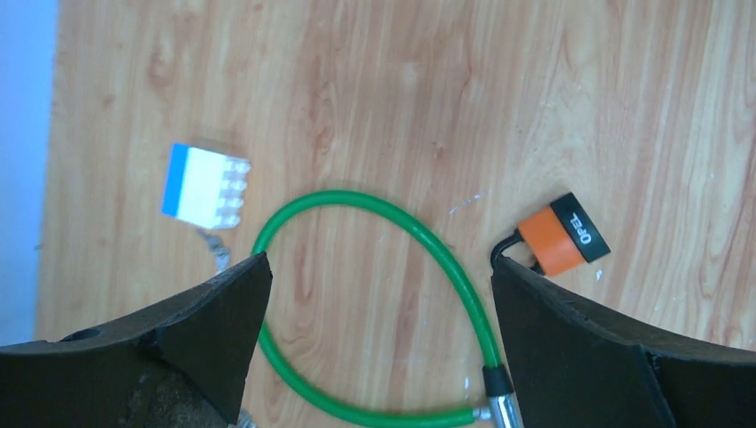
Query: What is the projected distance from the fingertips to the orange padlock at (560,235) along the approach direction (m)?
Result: 0.07 metres
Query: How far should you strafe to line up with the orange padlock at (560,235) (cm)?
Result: right by 11 centimetres
